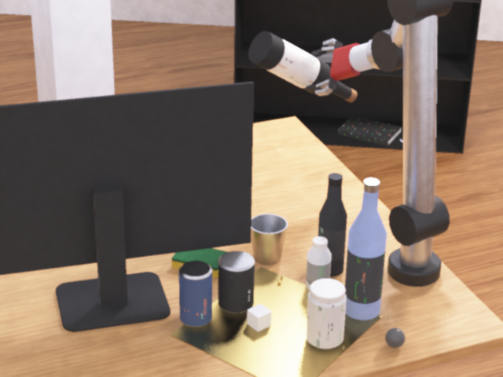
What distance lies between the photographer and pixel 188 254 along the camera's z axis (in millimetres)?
2474

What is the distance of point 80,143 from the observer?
215.7cm

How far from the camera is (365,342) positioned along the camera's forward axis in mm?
2252

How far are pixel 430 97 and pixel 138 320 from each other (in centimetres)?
73.5

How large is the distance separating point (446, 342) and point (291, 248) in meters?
0.45

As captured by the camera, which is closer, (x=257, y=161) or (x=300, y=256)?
(x=300, y=256)

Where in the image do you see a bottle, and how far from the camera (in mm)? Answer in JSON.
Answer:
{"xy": [318, 261], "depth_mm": 2362}

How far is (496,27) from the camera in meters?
5.25

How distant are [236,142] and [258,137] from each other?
78.4 cm

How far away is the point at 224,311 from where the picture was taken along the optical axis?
2.33 m

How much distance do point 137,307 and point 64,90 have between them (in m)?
1.55

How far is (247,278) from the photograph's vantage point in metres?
2.29

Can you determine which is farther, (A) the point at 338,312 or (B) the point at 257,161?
(B) the point at 257,161

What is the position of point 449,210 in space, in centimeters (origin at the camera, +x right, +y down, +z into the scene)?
(67.9, 7.7, 391.1)

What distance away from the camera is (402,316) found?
2.33m

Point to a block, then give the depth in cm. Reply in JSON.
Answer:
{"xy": [259, 317], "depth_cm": 226.0}

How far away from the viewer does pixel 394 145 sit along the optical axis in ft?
14.18

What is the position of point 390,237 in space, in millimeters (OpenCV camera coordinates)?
(317, 112, 2599)

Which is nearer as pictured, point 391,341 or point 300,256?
point 391,341
